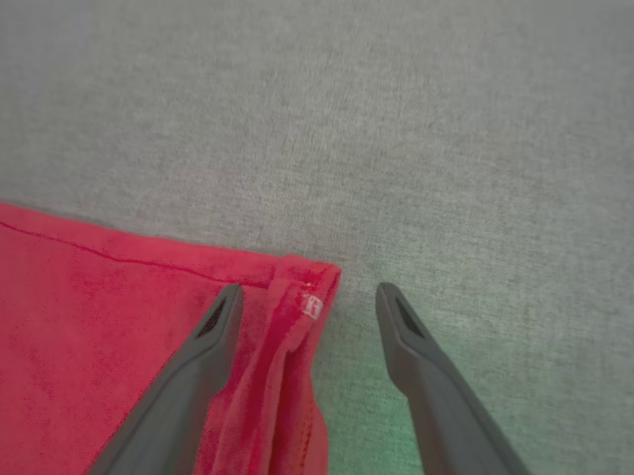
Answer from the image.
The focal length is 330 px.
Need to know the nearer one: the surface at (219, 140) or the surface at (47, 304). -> the surface at (47, 304)
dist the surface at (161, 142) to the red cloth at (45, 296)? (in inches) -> 3.1 in
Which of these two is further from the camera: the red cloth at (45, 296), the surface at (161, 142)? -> the surface at (161, 142)
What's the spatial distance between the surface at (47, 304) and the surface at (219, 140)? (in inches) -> 3.7 in
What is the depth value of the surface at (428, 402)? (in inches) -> 2.8 in
